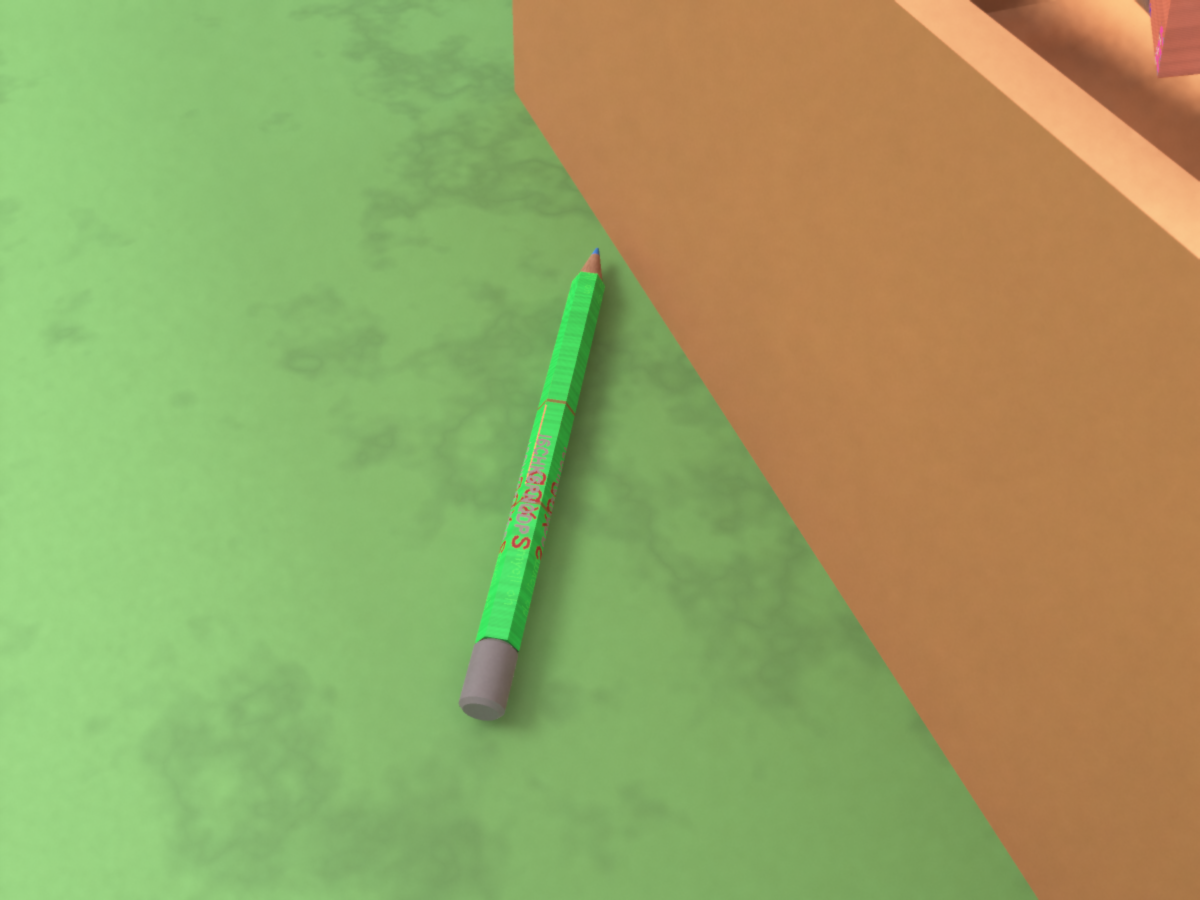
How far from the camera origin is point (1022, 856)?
0.188 meters

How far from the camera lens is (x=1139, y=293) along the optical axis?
12.8 cm

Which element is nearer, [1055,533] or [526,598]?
[1055,533]

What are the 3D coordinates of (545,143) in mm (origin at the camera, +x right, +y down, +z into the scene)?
(-18, -102, 334)

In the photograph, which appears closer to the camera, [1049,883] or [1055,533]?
[1055,533]

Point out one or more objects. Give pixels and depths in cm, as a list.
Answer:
- pencil (532, 504): 22.9 cm

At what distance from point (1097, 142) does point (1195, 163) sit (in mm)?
250

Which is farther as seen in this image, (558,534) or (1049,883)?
(558,534)

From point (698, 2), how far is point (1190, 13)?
141 mm

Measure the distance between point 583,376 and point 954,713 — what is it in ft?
0.395

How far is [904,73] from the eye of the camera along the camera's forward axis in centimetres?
15.8

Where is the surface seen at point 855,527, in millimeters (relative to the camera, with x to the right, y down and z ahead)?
(54, 16, 213)

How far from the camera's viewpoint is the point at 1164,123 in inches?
13.87

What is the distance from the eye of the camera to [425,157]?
32.6 centimetres

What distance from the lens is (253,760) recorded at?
0.198m

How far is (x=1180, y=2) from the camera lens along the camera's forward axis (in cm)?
25.8

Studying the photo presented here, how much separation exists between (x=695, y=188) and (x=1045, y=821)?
153 mm

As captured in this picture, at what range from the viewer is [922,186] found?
16.2 centimetres
